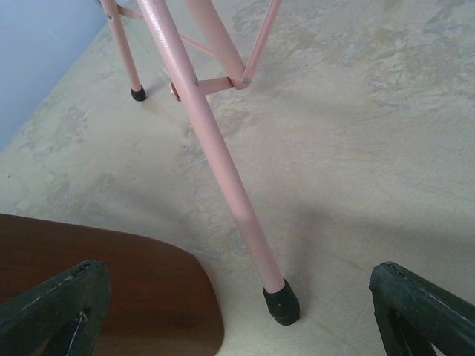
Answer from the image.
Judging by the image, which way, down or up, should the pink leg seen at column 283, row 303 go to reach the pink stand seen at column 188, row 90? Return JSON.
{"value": "up"}
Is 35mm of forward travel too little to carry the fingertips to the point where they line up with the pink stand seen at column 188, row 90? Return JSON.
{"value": true}
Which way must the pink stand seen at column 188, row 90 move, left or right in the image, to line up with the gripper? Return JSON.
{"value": "right"}
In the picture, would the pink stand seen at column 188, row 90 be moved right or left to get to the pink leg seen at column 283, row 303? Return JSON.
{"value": "right"}
